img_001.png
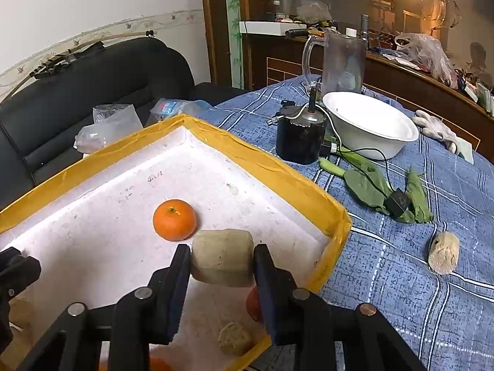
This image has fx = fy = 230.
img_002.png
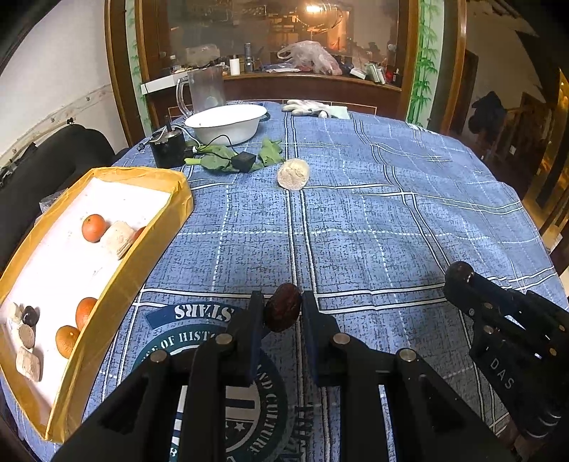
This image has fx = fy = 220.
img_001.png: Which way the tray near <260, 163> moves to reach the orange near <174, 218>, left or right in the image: left.
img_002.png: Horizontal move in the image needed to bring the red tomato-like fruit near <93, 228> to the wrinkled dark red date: right.
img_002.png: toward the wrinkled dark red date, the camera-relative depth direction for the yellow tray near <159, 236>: closer
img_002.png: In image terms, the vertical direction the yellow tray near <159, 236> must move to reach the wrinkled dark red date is down.
